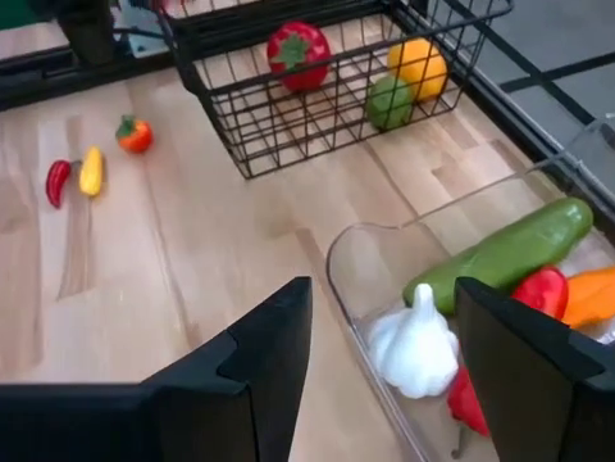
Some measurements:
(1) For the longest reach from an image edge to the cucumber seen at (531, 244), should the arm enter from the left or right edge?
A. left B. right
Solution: A. left
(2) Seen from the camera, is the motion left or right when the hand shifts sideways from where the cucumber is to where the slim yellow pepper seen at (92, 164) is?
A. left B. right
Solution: A. left
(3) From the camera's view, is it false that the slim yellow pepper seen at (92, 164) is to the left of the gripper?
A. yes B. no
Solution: B. no
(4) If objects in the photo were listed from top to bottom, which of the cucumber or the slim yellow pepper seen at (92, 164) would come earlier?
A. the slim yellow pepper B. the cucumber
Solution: A. the slim yellow pepper
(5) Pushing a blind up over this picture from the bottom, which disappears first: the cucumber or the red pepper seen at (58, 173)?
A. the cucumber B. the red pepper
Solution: A. the cucumber
